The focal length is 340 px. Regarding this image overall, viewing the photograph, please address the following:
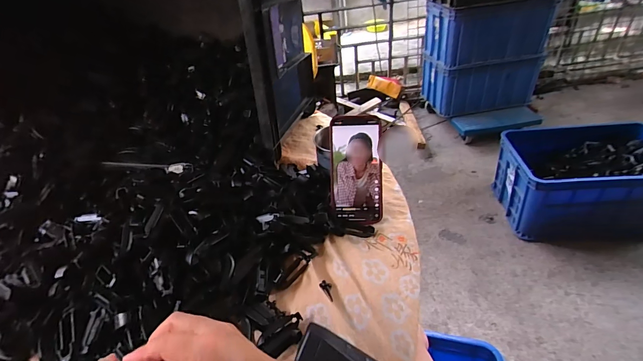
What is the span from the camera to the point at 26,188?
0.604 m

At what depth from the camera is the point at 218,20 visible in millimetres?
783

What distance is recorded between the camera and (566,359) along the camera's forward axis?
1144 mm

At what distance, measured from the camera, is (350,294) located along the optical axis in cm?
41.9

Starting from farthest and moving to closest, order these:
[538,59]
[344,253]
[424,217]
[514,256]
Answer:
[538,59] > [424,217] > [514,256] > [344,253]

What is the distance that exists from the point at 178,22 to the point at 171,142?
314 millimetres

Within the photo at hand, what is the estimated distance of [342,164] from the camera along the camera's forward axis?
515 mm

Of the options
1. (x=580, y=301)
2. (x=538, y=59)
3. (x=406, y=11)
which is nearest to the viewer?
(x=580, y=301)

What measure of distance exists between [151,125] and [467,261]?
1.350 m

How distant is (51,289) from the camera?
0.424 m

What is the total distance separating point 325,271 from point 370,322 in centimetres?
9.3

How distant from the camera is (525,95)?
2138 millimetres

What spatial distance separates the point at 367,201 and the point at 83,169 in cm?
53.0

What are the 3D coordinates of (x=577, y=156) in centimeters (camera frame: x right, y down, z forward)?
(126.9, -12.0, 168.3)

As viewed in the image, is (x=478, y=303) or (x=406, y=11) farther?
(x=406, y=11)

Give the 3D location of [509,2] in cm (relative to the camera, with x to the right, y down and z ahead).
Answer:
(98.3, -93.2, 177.3)

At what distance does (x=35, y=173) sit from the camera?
62.6cm

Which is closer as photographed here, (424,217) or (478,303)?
(478,303)

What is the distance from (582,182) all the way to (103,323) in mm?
1832

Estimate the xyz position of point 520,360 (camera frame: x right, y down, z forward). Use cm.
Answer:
(66.9, 60.4, 113.8)

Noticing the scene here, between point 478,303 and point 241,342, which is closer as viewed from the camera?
point 241,342

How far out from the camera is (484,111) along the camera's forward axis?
7.102 feet

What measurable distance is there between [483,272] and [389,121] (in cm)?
133.9
